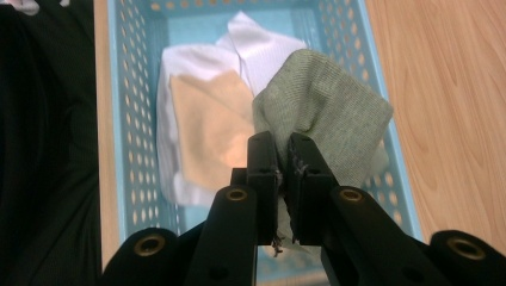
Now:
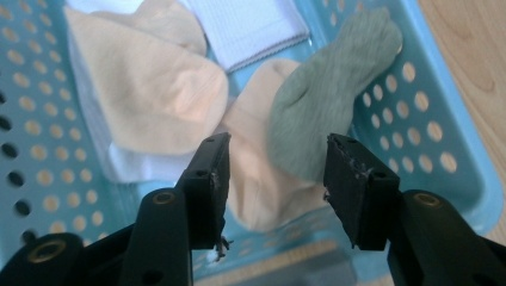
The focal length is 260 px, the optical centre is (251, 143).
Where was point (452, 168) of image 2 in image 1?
hidden
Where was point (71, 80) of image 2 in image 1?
[153, 120]
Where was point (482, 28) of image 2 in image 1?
[434, 146]
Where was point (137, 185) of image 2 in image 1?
[186, 208]
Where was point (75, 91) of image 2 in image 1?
[154, 128]
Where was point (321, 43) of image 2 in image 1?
hidden
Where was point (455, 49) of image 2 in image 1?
[417, 156]
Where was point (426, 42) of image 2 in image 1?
[400, 166]
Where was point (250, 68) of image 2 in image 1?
hidden
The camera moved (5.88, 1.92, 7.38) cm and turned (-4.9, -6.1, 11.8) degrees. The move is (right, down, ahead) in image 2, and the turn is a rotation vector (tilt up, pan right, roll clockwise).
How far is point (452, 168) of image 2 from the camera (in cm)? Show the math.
In image 1: hidden, so can't triangulate
Depth: about 11.2 cm
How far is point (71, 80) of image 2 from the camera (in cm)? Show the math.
In image 1: (153, 120)
Lens distortion: small
With the camera's turn undone = (153, 120) rotated by (4.9, 6.1, -11.8) degrees = (178, 116)
Shift in x = 178 - 71 = 107 px
Pixels from centre = 178 - 251 = -73 px
Depth = (focal length * move right - pixels from centre * move ahead) / shift = (260 * 5.88 - (-73) * 7.38) / 107 = (1528.8 - (-538.74)) / 107 = 2067.54 / 107 = 19.3 cm
